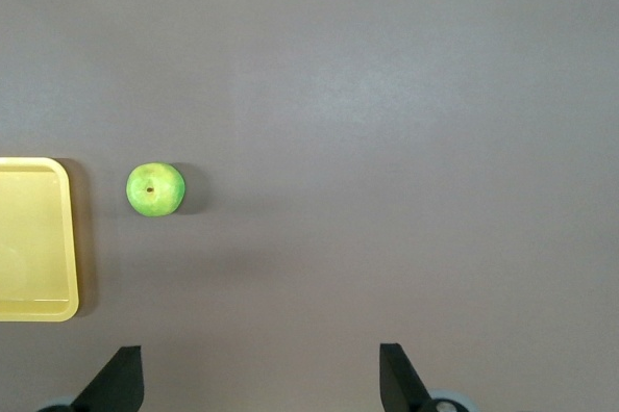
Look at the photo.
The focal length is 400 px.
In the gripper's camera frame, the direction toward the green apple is up.
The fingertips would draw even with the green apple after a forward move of 41.3 cm.
